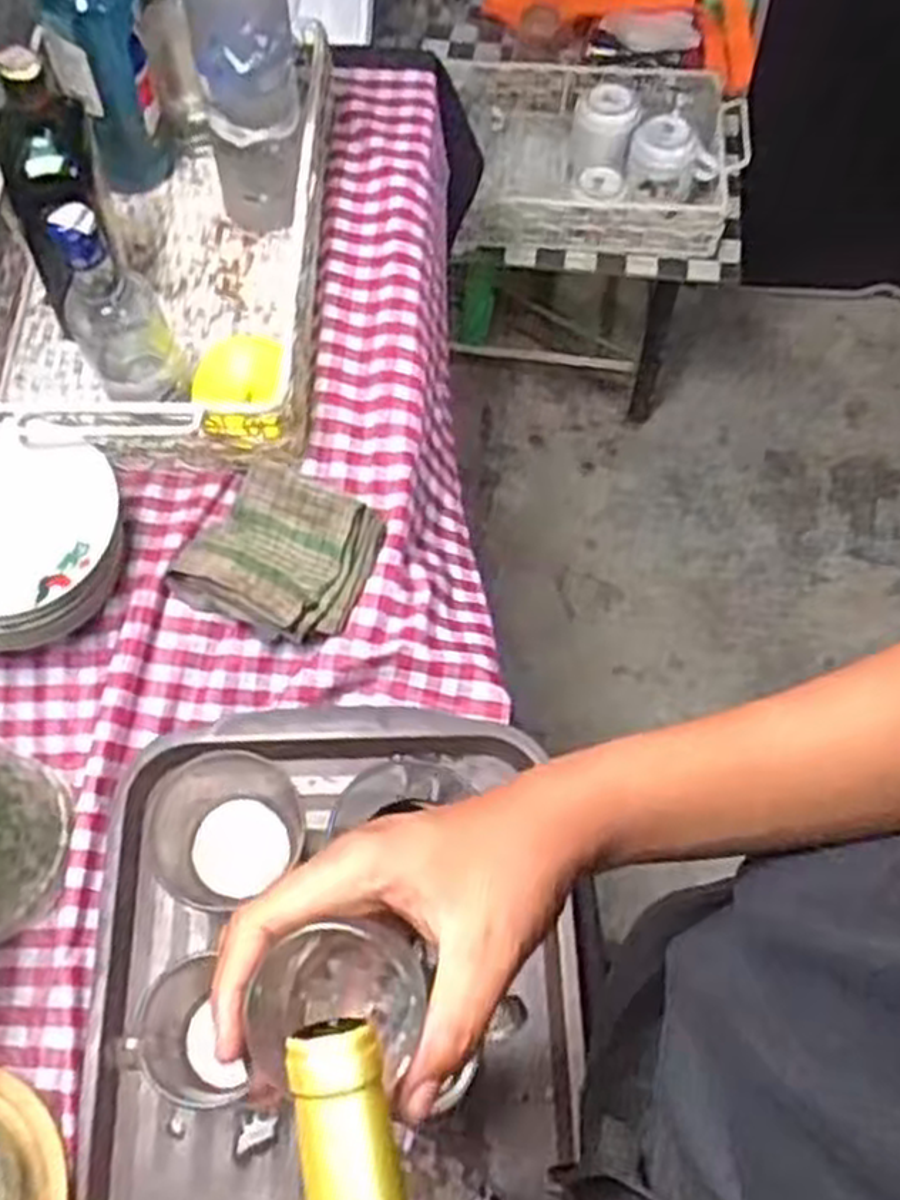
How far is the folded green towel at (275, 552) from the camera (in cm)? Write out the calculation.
Opposite edges: (182, 547), (349, 619)
True span ≈ 13.1 cm
Span in pixels = √((349 − 182)² + (619 − 547)²) = 182 px
Focal length ≈ 1080 px
Depth = focal length × true span / span in pixels = 1080 × 13.1 / 182 = 77.7 cm
